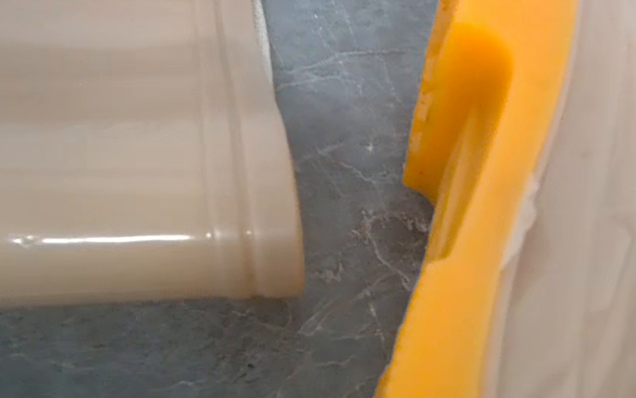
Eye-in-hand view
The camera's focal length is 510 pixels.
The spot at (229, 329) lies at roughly 14.9 cm from the camera.
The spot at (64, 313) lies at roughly 15.1 cm from the camera.
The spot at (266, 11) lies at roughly 20.1 cm from the camera.
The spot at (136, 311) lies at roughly 15.1 cm from the camera.
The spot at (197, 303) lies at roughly 15.2 cm from the camera.
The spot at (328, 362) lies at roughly 14.5 cm from the camera.
